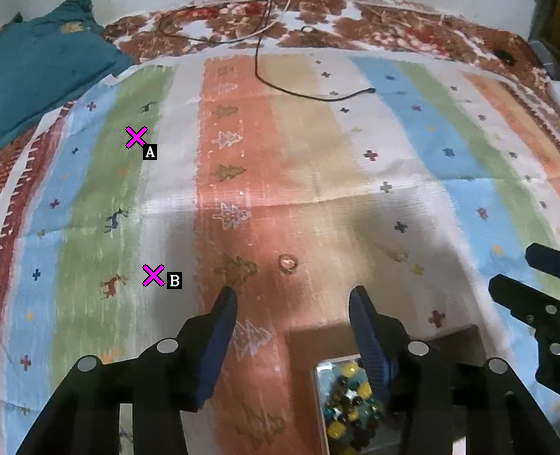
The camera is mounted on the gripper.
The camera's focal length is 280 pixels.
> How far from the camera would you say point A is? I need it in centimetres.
Roughly 37.8 centimeters
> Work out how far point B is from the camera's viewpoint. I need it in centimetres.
Roughly 26.4 centimeters
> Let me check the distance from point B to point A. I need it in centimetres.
Roughly 23.6 centimeters
